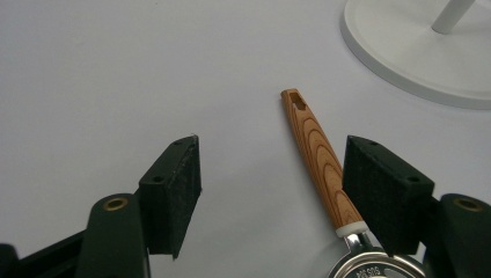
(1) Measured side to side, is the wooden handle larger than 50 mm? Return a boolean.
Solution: false
